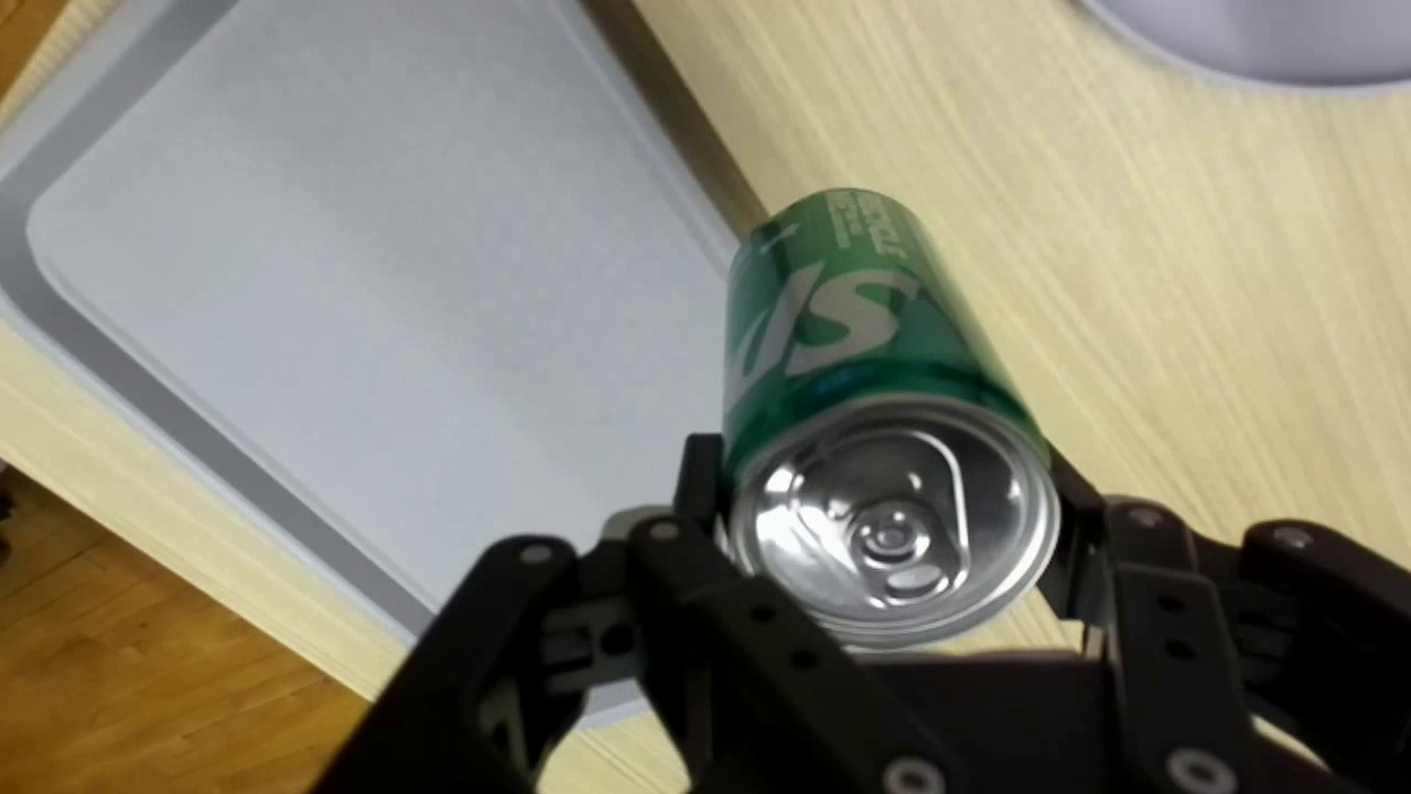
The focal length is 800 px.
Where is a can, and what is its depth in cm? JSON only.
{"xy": [894, 497], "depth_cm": 13.6}
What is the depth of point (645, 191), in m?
0.31
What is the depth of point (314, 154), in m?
0.32
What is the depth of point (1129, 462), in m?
0.37
